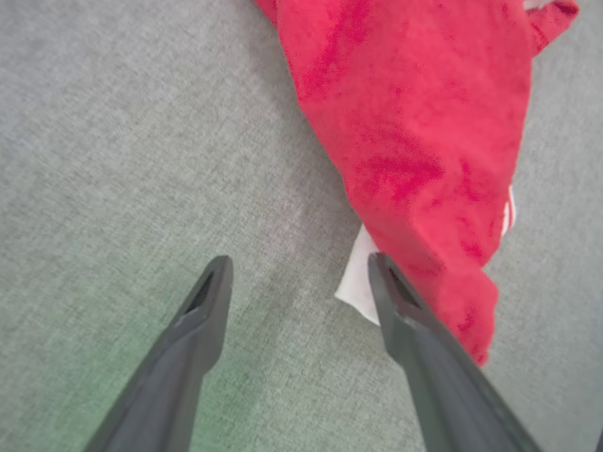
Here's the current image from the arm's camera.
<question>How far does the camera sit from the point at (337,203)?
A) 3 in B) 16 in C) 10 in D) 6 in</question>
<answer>D</answer>
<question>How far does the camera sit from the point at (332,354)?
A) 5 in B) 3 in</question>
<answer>A</answer>
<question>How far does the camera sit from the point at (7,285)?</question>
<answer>5 in</answer>
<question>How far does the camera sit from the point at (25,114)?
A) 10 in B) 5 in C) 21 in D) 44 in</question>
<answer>B</answer>
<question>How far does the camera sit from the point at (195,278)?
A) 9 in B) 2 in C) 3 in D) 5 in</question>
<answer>D</answer>
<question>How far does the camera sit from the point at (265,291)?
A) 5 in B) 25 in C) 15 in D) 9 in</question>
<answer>A</answer>
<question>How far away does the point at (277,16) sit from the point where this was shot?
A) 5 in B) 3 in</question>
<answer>A</answer>
